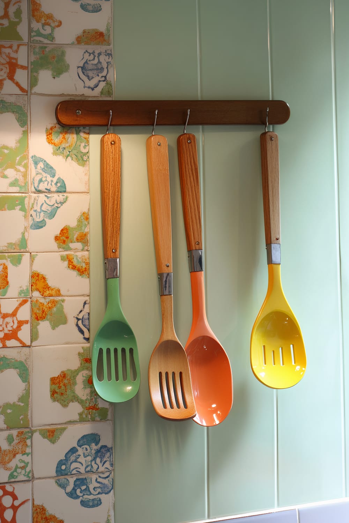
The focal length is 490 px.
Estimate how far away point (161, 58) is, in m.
0.579
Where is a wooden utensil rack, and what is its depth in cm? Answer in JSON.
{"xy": [170, 113], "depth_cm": 56.9}
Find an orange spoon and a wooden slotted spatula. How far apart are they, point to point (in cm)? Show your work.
Orange spoon: pixel (202, 333), depth ~ 55.9 cm
Wooden slotted spatula: pixel (167, 346), depth ~ 54.9 cm
Difference across the image ~ 4.1 cm
Depth difference = 55.9 - 54.9 = 1.0 cm
Straight-line distance = sqrt(difference across the image**2 + depth difference**2) = sqrt(4.1**2 + 1.0**2) = 4.2 cm
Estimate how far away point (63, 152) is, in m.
0.561
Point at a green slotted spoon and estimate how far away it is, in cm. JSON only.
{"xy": [113, 323], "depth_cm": 54.7}
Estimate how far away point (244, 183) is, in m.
0.593
